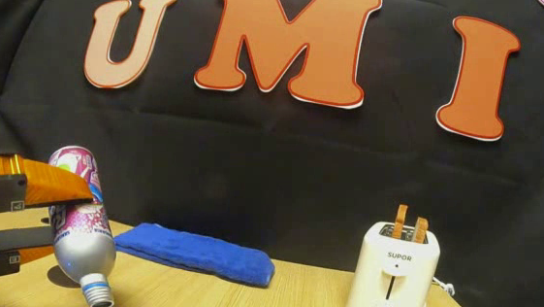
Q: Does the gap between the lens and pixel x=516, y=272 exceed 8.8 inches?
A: Yes.
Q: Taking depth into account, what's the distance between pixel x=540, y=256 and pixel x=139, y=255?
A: 33.6 inches.
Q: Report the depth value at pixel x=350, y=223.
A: 23.8 inches.
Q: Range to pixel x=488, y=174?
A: 19.7 inches.
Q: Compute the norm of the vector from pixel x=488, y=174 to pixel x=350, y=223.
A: 12.2 inches.
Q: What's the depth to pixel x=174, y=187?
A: 27.6 inches.
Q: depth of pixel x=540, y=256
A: 17.0 inches.
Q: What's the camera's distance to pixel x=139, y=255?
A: 22.5 inches.
